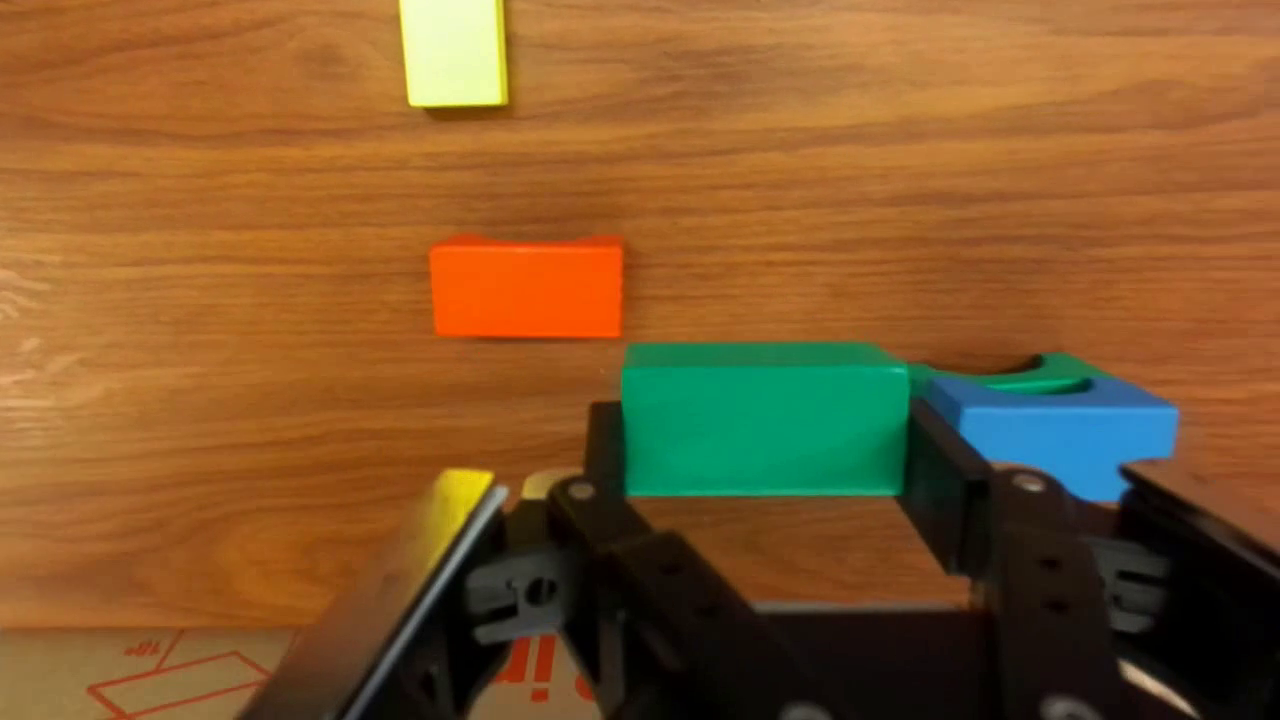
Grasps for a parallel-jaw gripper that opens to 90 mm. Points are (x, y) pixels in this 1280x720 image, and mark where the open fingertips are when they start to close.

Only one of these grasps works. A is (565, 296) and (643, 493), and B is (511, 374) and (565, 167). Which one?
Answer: B

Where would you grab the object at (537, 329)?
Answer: [[539, 200], [543, 349]]

